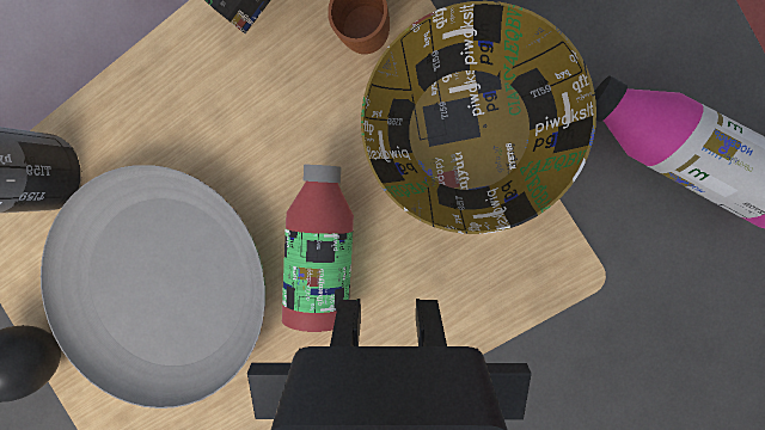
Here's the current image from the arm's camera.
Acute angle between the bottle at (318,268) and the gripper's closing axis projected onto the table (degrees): 86 degrees
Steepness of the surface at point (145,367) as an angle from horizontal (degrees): 21 degrees
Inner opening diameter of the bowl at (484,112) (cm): 15.4 centimetres
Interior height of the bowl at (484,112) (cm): 5.0 centimetres
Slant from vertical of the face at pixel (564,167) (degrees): 25 degrees
